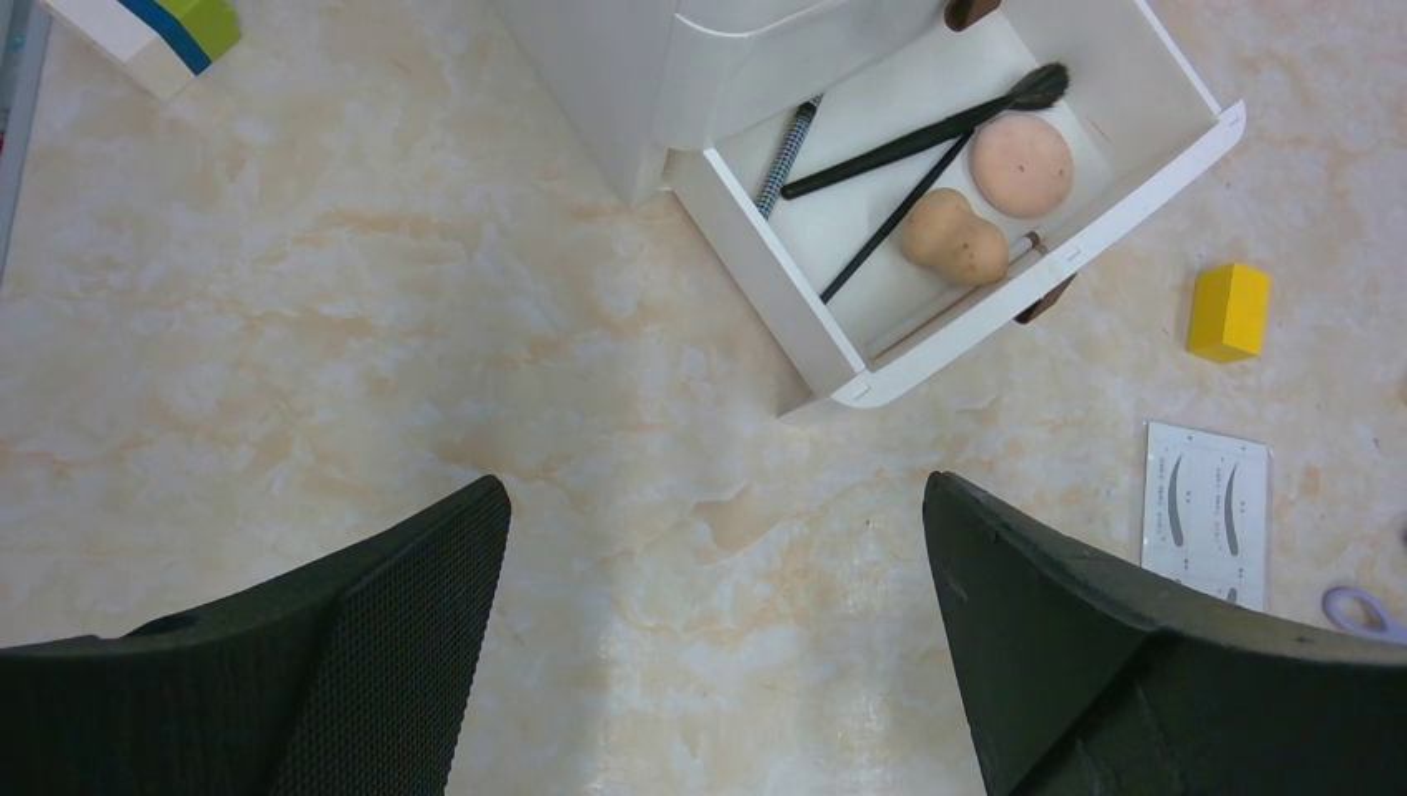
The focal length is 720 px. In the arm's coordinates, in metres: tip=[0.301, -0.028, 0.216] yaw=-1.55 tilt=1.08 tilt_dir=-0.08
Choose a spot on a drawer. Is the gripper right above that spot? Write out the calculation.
Drawer: pixel (1140, 120)
Where the gripper would land: (634, 521)
Offset right in the picture ≈ 0.261 m
Offset up in the picture ≈ 0.213 m
Picture right, in the arm's axes = (cos(yaw), sin(yaw)) = (cos(-1.55), sin(-1.55)) = (0.021, -1.000)
Picture up, in the arm's axes = (-sin(yaw), cos(yaw)) = (1.000, 0.021)
Move = offset right × picture right + offset up × picture up = 0.261 × (0.021, -1.000) + 0.213 × (1.000, 0.021) = (0.218, -0.257) m
Goal = tip + move = (0.301, -0.028) + (0.218, -0.257) = (0.519, -0.285) m
Distance to move = √(0.218² + (-0.257)²) = 0.337 m
Lined up (within 0.02 m)? 0.337 ≥ 0.02, so no
